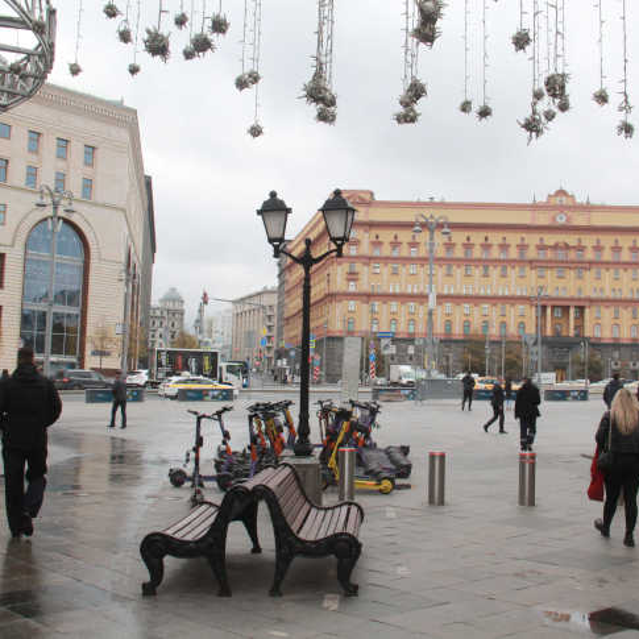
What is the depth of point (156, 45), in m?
5.656
